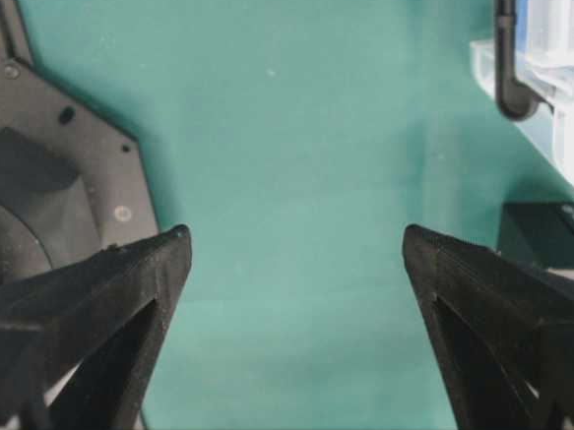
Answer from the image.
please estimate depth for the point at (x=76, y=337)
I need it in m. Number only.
0.103
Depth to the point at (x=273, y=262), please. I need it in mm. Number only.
447
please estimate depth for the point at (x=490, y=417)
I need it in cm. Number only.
12.1
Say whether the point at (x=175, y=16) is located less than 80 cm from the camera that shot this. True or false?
true
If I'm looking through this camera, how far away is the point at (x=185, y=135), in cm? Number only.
40.3
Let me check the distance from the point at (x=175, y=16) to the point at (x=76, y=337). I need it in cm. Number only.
30.2
